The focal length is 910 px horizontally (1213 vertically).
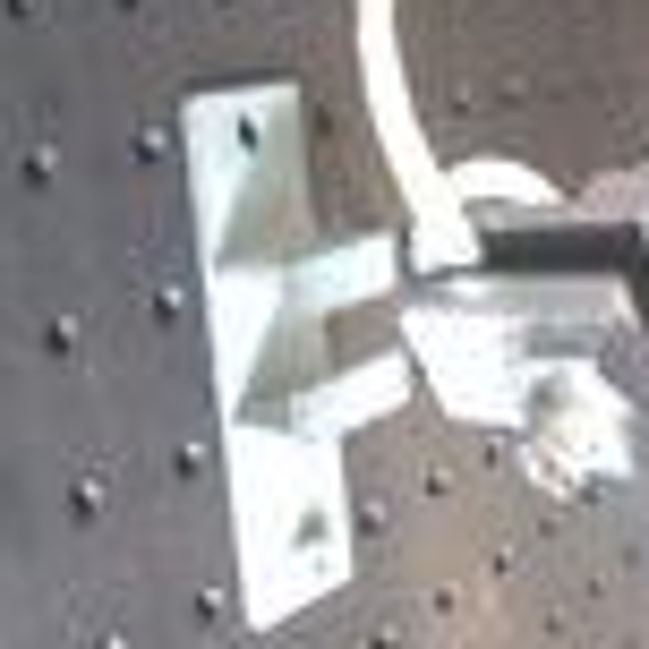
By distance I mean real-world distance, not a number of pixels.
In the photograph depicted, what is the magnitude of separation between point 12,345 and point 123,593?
0.044 metres

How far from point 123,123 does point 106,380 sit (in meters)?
0.038

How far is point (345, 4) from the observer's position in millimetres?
214

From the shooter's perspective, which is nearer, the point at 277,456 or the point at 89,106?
the point at 89,106

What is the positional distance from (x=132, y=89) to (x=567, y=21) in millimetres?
158

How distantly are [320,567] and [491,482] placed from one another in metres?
0.067

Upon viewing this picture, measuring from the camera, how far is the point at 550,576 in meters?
0.271

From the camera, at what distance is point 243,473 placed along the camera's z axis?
0.191m

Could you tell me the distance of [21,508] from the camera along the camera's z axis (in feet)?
0.527

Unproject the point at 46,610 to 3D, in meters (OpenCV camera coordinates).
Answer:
(-0.052, 0.041, 0.164)

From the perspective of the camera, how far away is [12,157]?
16.0 centimetres

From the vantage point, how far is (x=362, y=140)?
21.7 cm

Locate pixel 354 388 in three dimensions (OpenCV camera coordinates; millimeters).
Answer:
(6, 9, 178)

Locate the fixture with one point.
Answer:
(294, 337)

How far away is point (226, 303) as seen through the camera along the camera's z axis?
0.615ft

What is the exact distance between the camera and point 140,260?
178 mm

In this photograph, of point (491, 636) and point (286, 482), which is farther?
point (491, 636)

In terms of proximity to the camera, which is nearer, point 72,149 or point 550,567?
point 72,149
